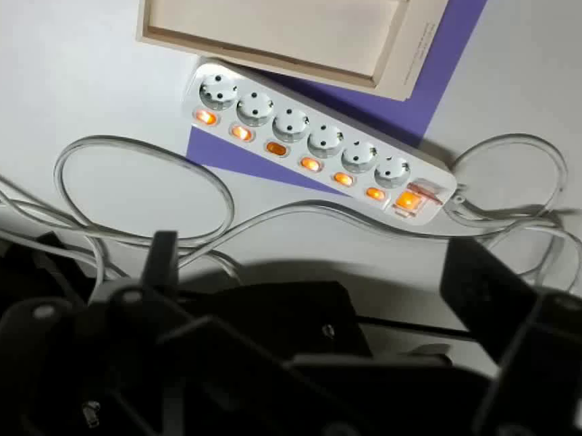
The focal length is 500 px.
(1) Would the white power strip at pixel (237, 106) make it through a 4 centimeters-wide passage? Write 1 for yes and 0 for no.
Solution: 0
